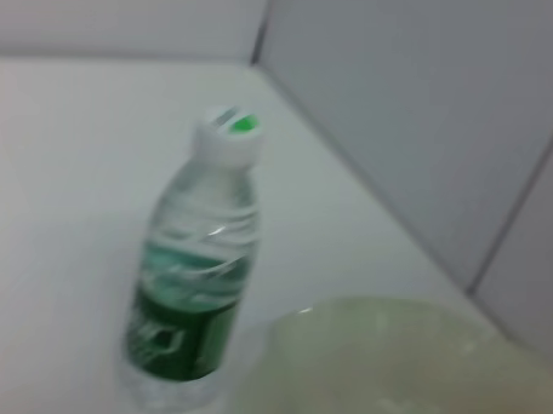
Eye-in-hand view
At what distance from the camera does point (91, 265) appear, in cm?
51.1 cm
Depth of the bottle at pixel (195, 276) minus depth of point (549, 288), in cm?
-14.5 cm
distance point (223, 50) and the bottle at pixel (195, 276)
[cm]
50.3 cm
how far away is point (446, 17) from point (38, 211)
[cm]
34.8 cm
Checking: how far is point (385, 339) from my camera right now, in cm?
46.3 cm
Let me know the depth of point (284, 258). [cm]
57.1 cm
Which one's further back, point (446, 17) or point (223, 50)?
point (223, 50)
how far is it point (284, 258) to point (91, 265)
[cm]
14.7 cm
